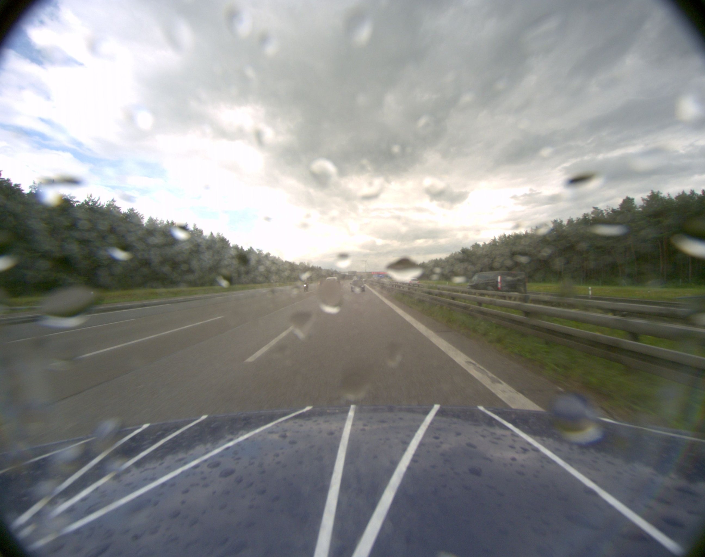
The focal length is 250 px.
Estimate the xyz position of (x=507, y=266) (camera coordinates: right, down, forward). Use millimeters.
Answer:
(45138, -4278, 72726)

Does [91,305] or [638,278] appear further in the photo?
[638,278]

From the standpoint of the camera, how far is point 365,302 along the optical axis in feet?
52.7

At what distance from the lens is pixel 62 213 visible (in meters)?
29.1

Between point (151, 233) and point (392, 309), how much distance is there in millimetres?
52910

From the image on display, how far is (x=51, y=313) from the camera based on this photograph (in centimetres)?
1468

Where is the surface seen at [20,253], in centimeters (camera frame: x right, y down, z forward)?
(-3171, -263, 2354)

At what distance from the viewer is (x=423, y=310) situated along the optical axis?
10885 mm

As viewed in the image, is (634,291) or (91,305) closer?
(91,305)

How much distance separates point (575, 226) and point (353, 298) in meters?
61.6

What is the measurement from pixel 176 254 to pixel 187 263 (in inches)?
102

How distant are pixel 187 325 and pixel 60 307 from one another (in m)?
15.8

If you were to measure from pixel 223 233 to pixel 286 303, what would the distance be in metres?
66.0

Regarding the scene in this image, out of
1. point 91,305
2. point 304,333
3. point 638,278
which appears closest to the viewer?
point 304,333

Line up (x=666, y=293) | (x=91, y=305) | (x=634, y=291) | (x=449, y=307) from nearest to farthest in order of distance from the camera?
(x=449, y=307) < (x=91, y=305) < (x=666, y=293) < (x=634, y=291)

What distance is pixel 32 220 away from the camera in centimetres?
2568

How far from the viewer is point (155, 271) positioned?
1984 inches

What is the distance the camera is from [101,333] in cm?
848

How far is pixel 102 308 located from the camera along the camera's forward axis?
16.9 metres

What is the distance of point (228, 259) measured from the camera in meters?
60.4

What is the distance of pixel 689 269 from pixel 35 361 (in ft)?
258

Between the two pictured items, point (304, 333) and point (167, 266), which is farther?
point (167, 266)

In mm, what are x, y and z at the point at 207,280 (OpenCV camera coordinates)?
(-32423, -150, 54898)
